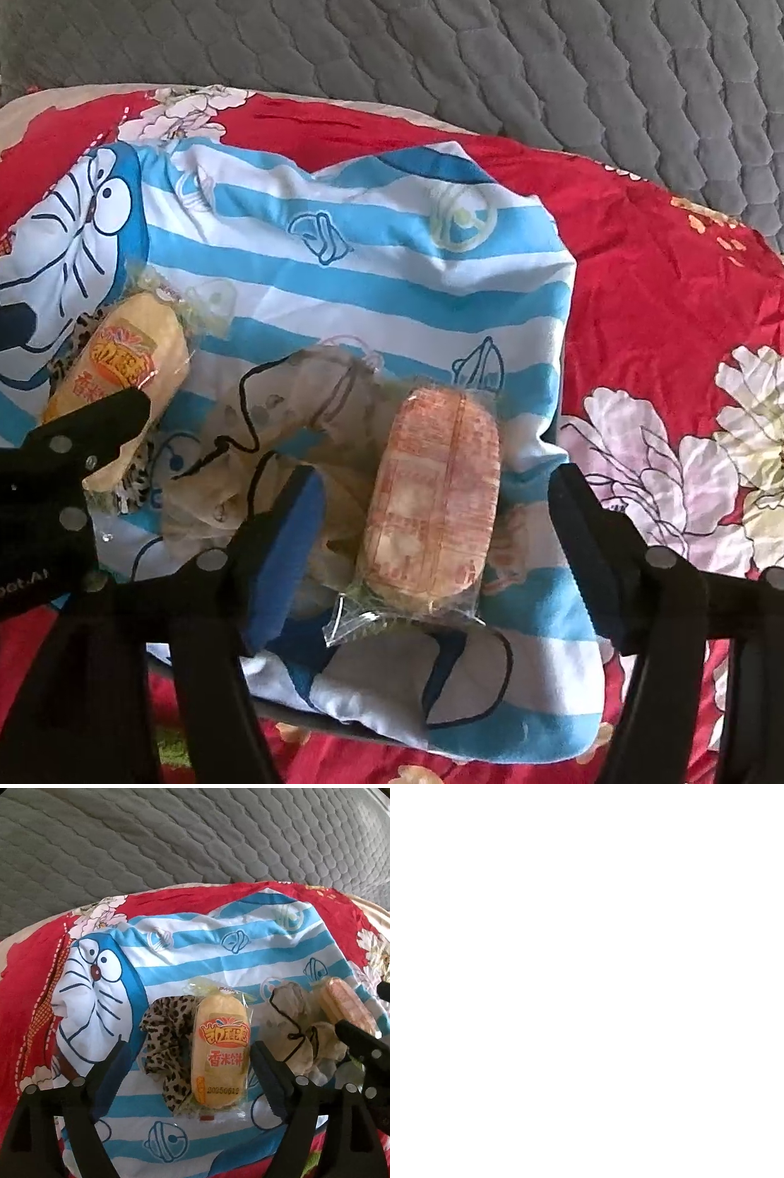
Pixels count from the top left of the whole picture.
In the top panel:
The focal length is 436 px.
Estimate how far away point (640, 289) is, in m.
0.250
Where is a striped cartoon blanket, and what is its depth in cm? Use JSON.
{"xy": [373, 290], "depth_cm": 21.7}
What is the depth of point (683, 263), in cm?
26.6
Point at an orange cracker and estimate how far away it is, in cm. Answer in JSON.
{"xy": [430, 495], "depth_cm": 12.6}
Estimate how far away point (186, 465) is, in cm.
16.2
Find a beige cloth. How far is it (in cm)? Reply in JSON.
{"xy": [295, 418], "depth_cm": 14.2}
